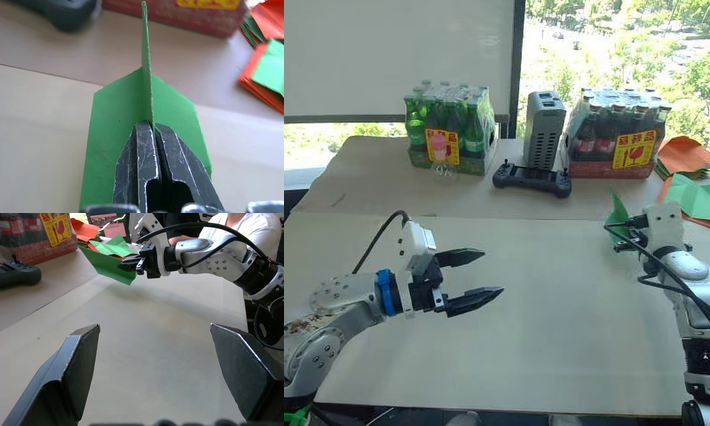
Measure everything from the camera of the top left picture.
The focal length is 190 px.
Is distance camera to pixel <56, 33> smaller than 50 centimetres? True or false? true
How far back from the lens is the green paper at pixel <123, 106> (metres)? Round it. 0.13 metres
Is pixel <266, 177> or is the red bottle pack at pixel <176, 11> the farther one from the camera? the red bottle pack at pixel <176, 11>
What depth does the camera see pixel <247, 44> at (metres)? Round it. 0.35 metres
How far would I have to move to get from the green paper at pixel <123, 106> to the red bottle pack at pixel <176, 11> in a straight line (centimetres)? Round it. 23 centimetres
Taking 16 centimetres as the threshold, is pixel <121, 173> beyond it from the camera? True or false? false
